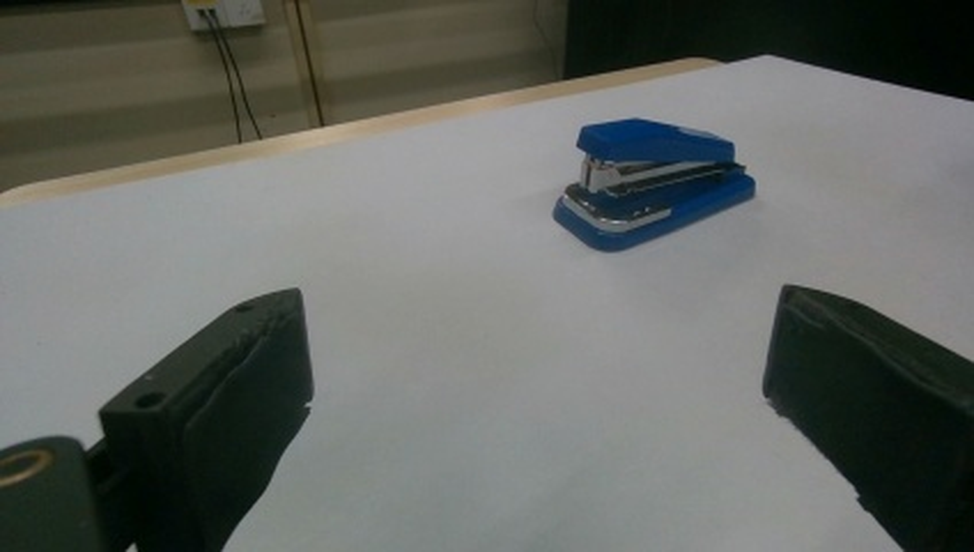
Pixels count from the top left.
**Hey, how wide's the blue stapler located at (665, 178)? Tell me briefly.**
Around 7 cm across.

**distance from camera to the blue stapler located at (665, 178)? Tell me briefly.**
I'd say 30 cm.

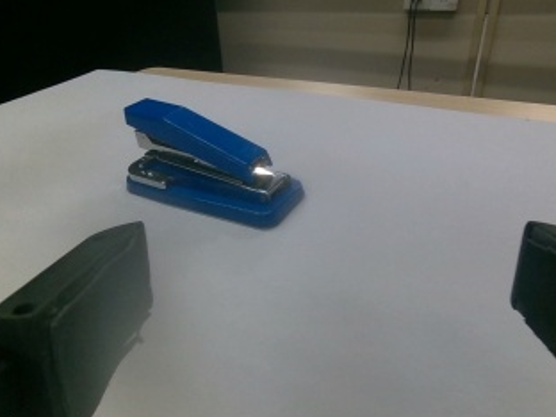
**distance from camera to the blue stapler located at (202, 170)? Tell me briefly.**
I'd say 26 cm.

